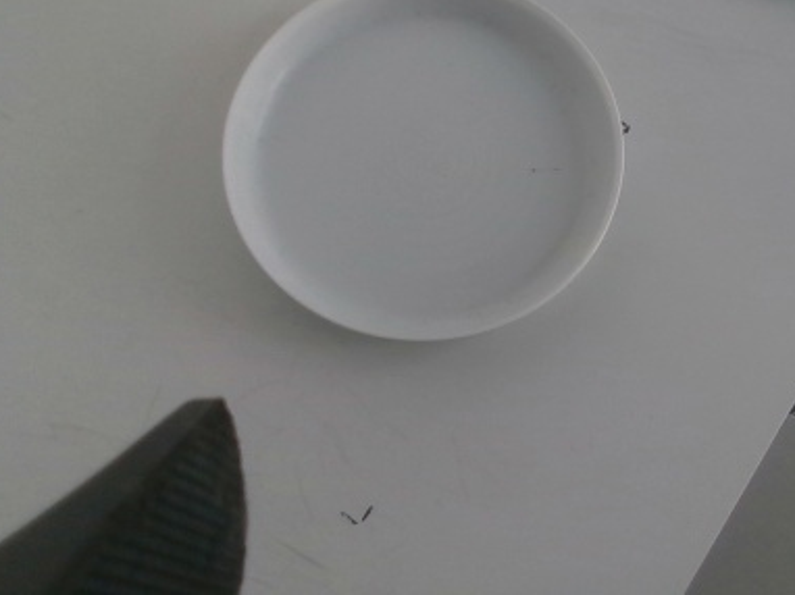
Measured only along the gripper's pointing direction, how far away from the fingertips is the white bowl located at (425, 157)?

Approximately 312 mm.

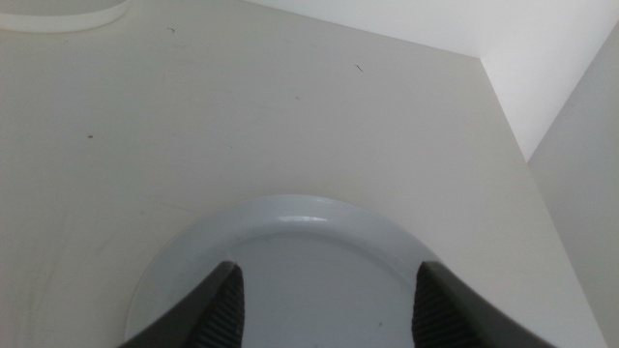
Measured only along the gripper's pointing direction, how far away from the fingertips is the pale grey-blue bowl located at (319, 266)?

Approximately 135 mm.

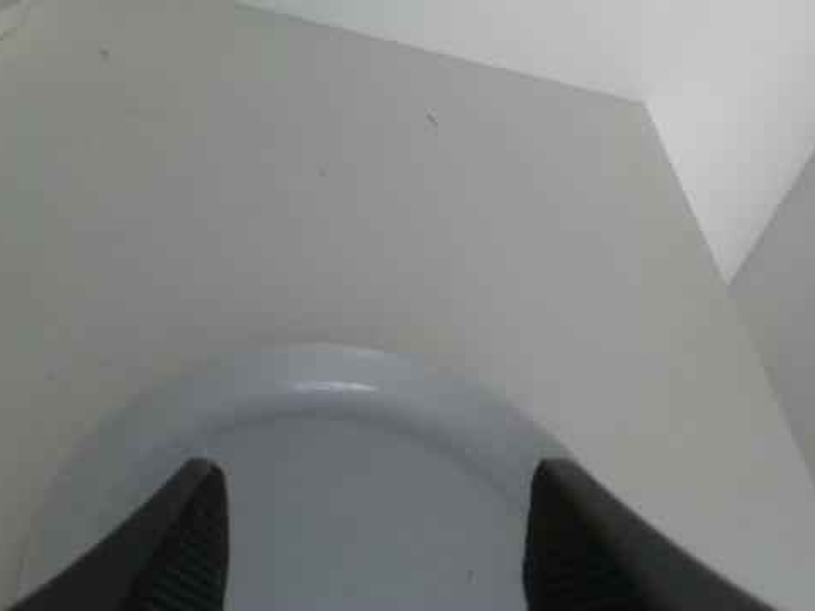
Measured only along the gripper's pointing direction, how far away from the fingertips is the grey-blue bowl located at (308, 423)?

Approximately 149 mm.

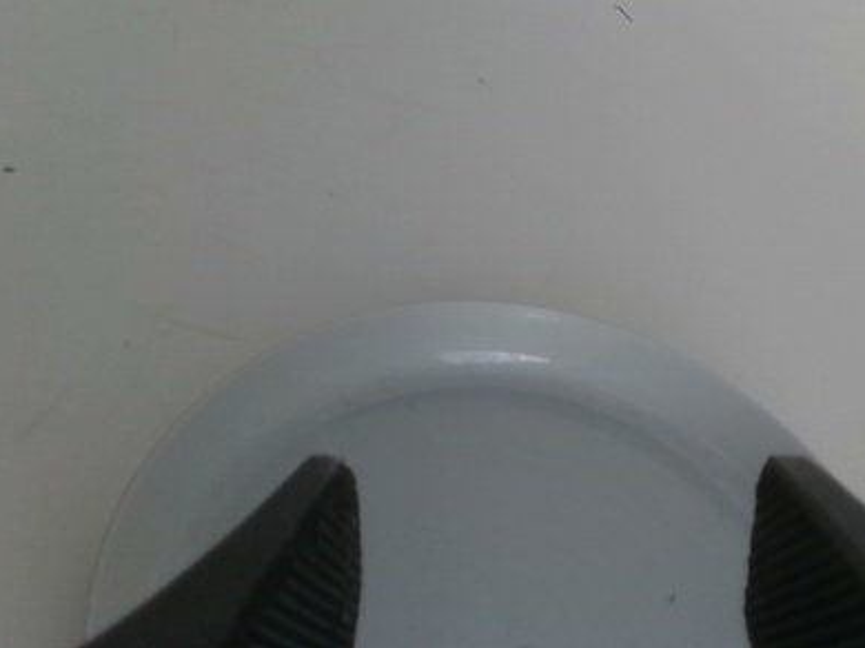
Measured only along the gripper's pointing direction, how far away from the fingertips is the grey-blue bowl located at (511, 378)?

Approximately 161 mm.

